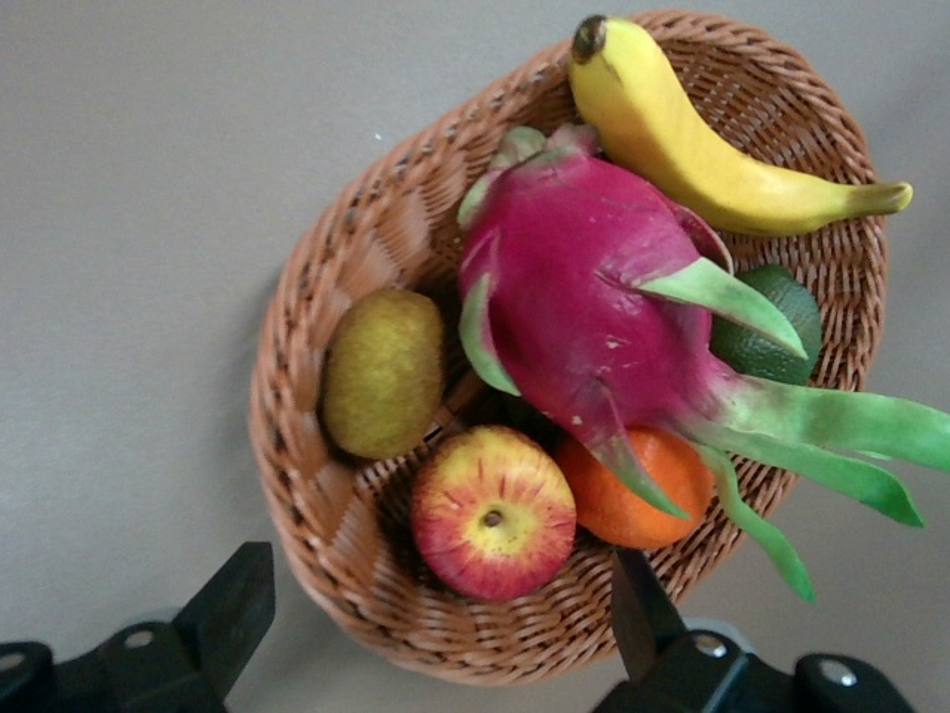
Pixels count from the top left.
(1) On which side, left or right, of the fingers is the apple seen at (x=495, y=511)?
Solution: Right.
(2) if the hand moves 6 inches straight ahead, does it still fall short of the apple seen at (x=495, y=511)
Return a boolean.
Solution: False
